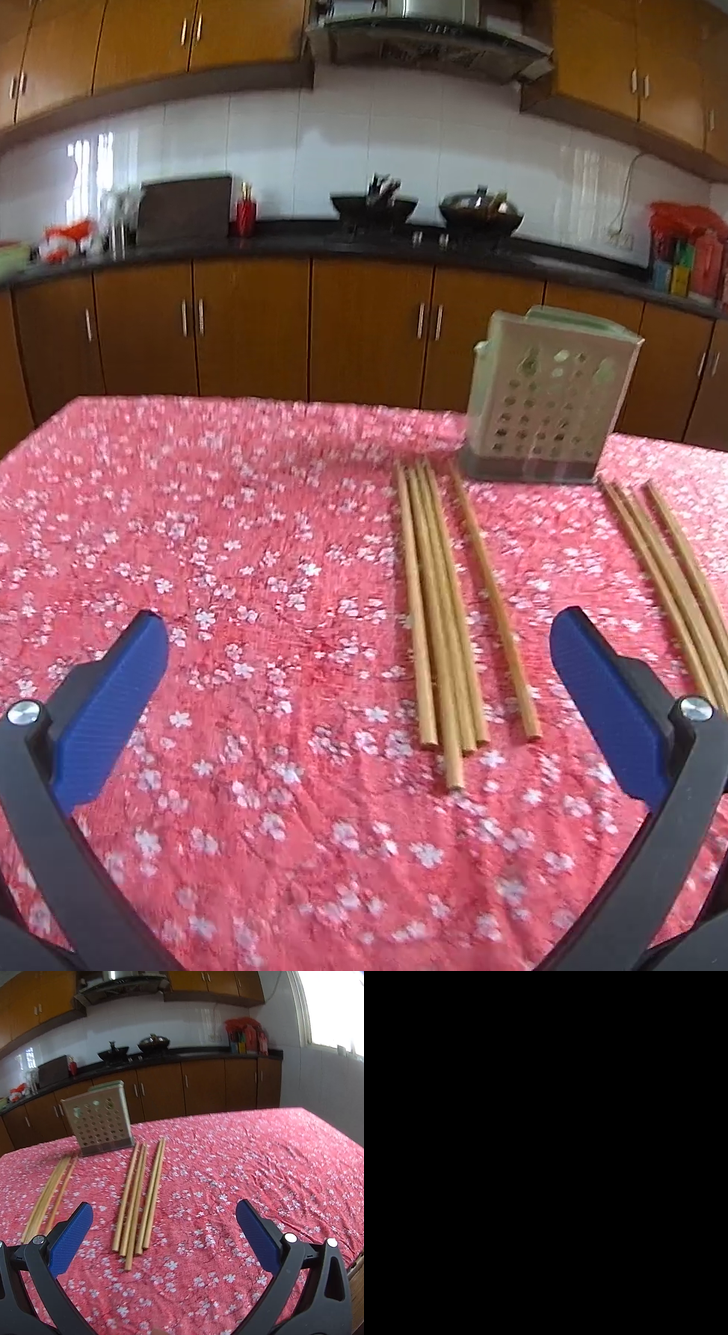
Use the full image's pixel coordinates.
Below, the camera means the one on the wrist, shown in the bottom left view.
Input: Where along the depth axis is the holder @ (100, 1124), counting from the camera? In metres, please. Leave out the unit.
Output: 0.329
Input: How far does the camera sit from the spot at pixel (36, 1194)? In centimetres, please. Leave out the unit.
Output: 25.0
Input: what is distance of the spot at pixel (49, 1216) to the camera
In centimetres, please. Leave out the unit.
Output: 20.9
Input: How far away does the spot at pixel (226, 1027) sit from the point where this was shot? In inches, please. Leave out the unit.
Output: 63.8
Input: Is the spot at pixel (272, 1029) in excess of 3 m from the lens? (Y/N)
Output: N
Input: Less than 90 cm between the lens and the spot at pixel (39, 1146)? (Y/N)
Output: Y
